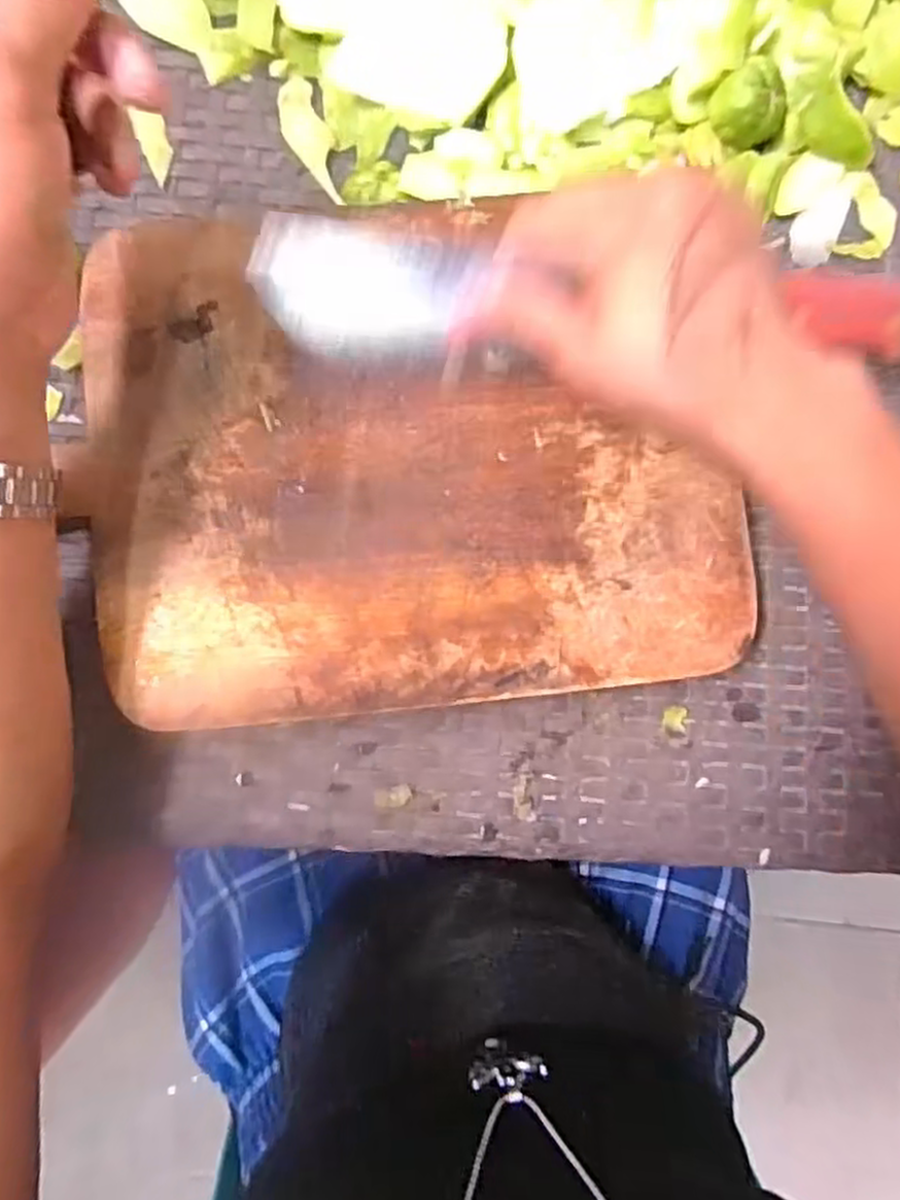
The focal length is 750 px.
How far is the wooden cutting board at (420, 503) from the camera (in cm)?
35.3
